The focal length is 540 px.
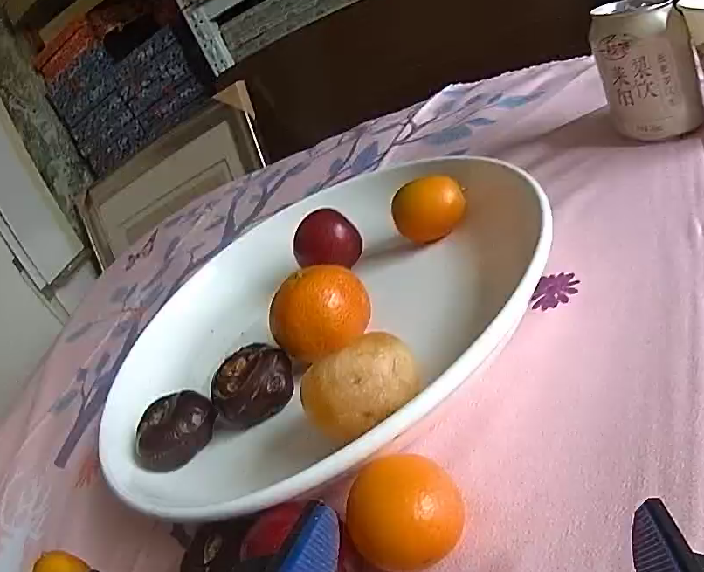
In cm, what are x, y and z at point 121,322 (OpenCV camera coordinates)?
(-23.1, 2.8, 50.1)

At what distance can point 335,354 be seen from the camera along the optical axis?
184mm

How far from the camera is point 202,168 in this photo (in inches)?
50.68

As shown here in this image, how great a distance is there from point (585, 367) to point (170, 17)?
147.3 cm

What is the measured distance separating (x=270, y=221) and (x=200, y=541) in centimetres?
24.1

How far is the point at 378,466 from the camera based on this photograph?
15.4 cm

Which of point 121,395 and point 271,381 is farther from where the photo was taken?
point 121,395

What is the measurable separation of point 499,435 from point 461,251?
0.12 meters

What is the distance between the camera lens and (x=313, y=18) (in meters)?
1.14

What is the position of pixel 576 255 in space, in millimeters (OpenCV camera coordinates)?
(104, -16, 236)

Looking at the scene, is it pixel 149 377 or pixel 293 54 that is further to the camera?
pixel 293 54

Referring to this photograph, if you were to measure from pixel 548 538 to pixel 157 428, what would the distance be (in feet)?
0.61

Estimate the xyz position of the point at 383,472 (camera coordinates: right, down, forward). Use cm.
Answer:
(0.8, 5.4, 15.0)

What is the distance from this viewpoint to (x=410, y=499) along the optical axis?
14.2 cm

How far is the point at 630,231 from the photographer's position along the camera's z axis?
23.1cm

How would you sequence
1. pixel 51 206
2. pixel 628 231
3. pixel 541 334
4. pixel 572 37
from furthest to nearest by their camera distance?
pixel 51 206 > pixel 572 37 > pixel 628 231 > pixel 541 334

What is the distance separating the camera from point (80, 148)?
1.52 m

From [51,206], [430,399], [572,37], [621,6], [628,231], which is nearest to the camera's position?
[430,399]

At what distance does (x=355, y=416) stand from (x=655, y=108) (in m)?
0.26

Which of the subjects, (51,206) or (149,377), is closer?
(149,377)

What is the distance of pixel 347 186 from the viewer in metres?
0.36

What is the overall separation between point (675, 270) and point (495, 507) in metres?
0.13

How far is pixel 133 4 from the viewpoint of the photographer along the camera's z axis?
4.875 ft
